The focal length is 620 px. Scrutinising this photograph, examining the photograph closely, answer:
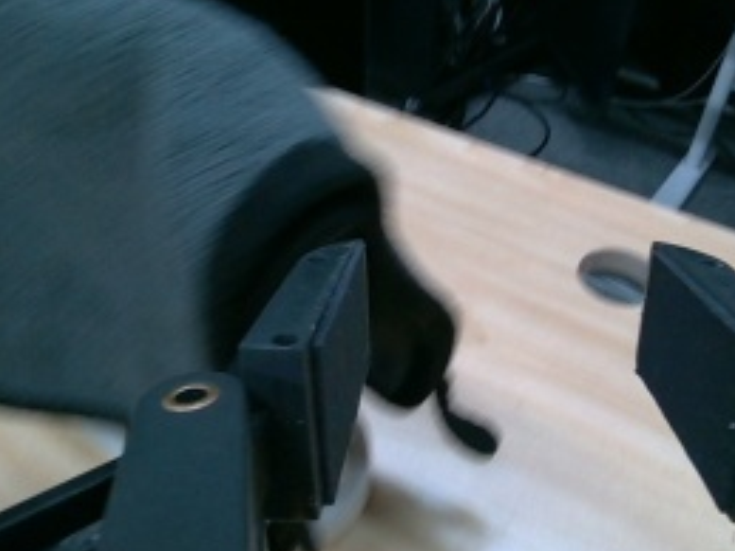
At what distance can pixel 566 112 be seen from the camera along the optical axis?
175.0 centimetres

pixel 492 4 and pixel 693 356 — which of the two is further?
pixel 492 4

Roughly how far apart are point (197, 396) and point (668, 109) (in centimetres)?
198.8

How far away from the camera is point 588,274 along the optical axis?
35.2cm

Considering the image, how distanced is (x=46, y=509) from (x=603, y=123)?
6.032ft

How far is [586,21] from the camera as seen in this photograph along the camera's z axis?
1.541 meters

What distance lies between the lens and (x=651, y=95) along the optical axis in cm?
179.0

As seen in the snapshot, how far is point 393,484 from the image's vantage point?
0.264 m

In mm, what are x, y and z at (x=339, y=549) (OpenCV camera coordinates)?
(-10, 107, 245)

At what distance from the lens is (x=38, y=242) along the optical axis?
0.631 feet

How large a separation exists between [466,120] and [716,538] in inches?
62.71

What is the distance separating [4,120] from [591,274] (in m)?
0.292

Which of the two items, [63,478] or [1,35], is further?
[63,478]

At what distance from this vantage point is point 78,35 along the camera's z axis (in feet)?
0.486

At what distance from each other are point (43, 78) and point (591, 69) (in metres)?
1.597

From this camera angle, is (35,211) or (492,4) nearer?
(35,211)

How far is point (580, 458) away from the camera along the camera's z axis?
0.872 feet

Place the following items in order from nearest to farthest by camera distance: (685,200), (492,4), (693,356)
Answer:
1. (693,356)
2. (685,200)
3. (492,4)

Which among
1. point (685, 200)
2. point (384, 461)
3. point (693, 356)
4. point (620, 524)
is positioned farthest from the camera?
point (685, 200)

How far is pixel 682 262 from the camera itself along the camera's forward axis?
89mm

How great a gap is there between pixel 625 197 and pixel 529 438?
8.37 inches

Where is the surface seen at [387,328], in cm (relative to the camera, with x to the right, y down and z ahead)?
(0.6, 1.5, 17.3)

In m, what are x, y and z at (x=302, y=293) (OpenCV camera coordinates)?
(-0.008, 0.002, 0.085)
